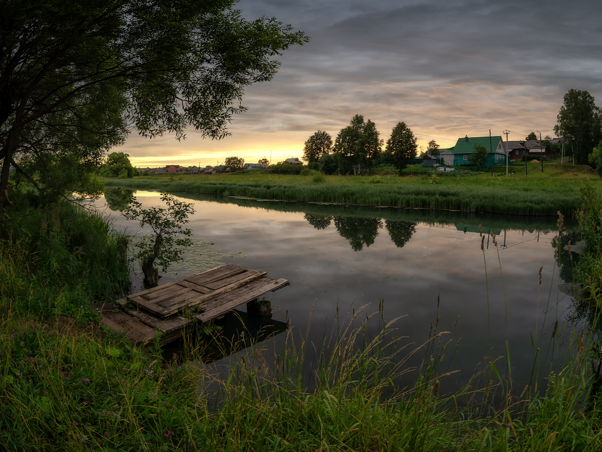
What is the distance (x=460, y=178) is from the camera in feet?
132

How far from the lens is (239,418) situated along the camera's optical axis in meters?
2.72

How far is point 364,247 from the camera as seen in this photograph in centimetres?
1355

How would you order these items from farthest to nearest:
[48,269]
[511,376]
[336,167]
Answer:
[336,167], [48,269], [511,376]

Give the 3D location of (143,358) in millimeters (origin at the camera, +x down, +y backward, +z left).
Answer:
(1426, -4587, 1690)

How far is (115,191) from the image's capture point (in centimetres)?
1066

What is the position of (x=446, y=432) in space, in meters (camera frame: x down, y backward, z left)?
(1.45, -2.88, -1.03)

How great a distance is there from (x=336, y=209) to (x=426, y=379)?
22311 millimetres

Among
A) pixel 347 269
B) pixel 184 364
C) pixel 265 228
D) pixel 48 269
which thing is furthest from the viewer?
pixel 265 228

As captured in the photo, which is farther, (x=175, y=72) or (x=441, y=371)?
(x=175, y=72)

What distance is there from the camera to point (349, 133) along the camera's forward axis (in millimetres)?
60302

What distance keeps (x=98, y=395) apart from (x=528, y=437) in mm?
3032

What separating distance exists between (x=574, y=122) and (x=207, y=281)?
58014 millimetres

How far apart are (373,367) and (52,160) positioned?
9.84 metres

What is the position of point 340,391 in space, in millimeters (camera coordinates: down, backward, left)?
(1173, -2946, -287)

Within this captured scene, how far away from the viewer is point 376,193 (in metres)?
27.0

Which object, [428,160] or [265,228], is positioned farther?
[428,160]

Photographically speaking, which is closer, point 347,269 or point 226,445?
point 226,445

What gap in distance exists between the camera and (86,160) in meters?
11.4

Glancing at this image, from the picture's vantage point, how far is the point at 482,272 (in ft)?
34.2

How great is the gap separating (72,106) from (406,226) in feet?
42.6

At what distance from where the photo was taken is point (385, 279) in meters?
9.71

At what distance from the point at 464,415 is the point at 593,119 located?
6031cm
